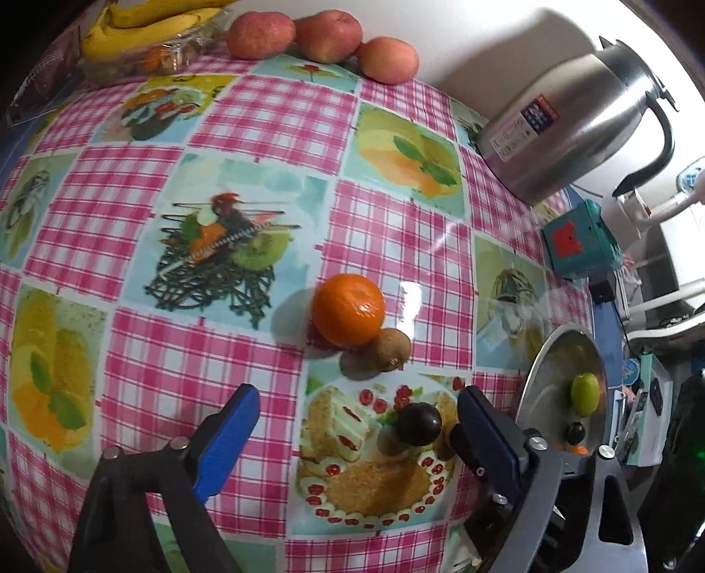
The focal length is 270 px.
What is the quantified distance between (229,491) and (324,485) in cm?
5.6

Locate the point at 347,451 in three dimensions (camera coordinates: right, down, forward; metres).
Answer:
(-0.005, 0.083, 0.144)

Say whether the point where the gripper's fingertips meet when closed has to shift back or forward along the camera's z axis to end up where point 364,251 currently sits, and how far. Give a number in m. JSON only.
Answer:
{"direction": "forward", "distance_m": 0.044}

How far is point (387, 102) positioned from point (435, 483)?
1.158ft

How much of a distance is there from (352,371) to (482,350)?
10.6cm

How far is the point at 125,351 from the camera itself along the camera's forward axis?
0.112 meters

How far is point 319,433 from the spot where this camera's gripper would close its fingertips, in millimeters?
42

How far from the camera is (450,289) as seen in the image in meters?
0.193

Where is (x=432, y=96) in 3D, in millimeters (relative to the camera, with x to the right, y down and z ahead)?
(101, -284, 266)

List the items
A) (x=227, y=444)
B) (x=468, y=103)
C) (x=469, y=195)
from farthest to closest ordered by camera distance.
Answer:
(x=468, y=103) > (x=469, y=195) > (x=227, y=444)

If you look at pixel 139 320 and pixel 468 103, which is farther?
pixel 468 103

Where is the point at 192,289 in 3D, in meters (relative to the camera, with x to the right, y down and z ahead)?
(-0.094, -0.012, 0.134)

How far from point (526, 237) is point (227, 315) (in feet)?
0.971

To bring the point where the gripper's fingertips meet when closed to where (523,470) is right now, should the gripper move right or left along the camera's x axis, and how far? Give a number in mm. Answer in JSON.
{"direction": "right", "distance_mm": 50}

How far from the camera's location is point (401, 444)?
0.156 meters

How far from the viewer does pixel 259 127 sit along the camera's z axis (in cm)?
16.7

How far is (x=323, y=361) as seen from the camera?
15.2cm

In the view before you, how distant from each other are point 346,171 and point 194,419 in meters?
0.194

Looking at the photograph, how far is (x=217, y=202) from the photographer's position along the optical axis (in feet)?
0.487

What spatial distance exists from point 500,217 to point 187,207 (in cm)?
27.6

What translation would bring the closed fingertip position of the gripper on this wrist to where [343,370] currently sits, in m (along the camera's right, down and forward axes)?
(-0.008, 0.000, 0.024)

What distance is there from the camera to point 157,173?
0.444 ft

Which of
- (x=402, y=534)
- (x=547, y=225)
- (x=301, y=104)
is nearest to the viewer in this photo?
(x=402, y=534)

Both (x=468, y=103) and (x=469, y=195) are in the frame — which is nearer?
(x=469, y=195)

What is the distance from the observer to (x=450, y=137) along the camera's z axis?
249mm

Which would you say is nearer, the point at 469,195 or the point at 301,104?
the point at 301,104

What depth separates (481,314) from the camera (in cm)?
20.0
